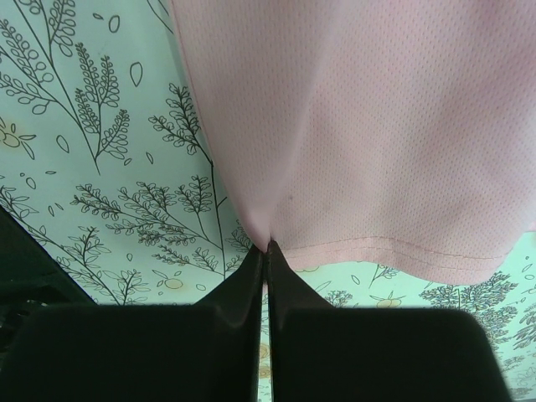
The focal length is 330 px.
Does the pink fabric at pixel (369, 126) sit on the left-hand side of the gripper in this picture? Answer yes or no. No
How far must you still advance to be level with the pink fabric at pixel (369, 126)? Close to 0.4 inches.
